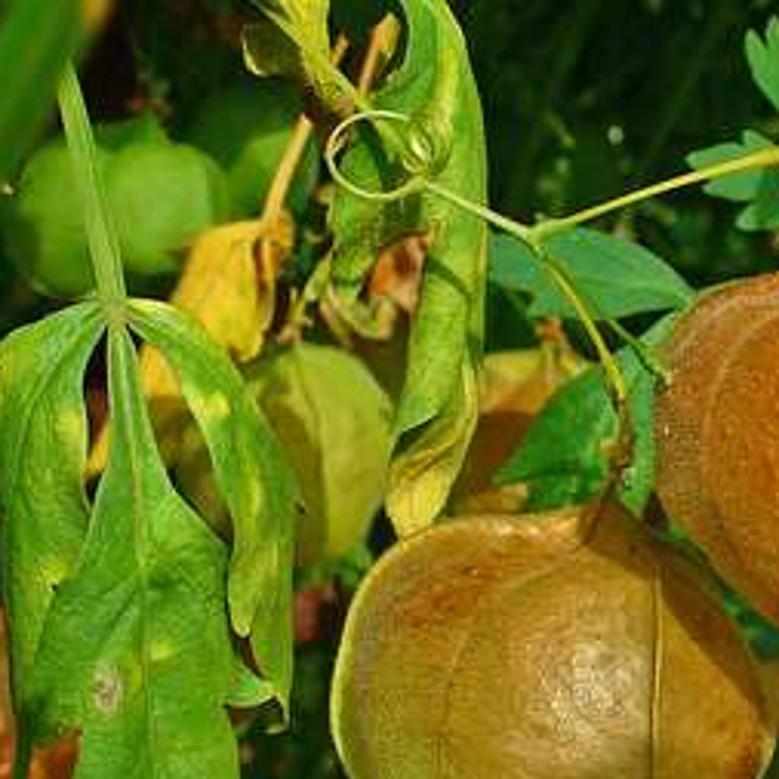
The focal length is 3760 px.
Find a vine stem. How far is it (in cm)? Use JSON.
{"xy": [93, 198], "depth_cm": 24.5}
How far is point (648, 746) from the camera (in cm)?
25.8
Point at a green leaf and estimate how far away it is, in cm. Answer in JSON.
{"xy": [38, 472], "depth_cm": 24.7}
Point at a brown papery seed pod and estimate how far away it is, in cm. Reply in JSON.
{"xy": [546, 706], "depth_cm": 25.6}
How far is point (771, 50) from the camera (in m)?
0.312
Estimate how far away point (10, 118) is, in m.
0.149
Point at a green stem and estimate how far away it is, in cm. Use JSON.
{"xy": [672, 186], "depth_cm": 25.9}
